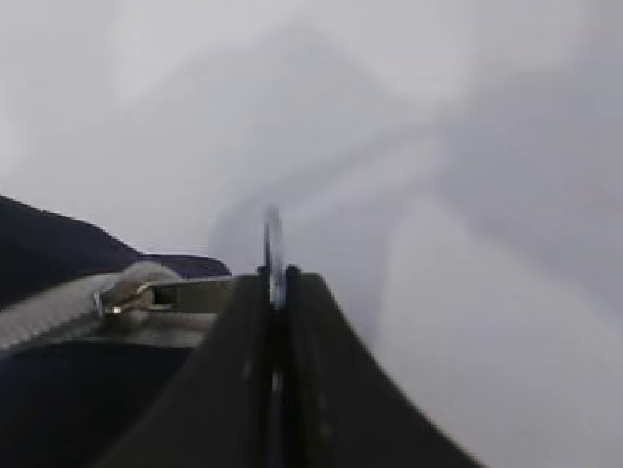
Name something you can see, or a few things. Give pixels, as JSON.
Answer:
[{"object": "slider", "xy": [133, 291]}]

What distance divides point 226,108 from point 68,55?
14.2cm

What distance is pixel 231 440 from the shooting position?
0.243ft

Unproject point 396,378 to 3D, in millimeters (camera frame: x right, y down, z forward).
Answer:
(32, 54, 281)

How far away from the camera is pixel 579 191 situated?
286 mm

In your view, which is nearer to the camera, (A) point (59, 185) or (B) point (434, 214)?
(B) point (434, 214)

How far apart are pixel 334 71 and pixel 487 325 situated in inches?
6.11

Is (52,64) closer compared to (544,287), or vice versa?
(544,287)

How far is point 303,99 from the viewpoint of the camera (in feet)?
1.192

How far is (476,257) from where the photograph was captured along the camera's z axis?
290mm

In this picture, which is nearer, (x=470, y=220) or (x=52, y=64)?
(x=470, y=220)

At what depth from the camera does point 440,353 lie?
27.8 cm

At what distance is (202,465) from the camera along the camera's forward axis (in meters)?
0.070

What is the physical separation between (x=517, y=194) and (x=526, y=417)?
0.087 metres

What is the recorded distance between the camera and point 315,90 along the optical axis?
363 mm

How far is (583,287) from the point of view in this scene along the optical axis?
0.269 meters

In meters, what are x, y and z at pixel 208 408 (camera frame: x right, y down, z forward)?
(-0.011, 0.019, 0.080)

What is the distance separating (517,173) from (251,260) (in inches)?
4.76
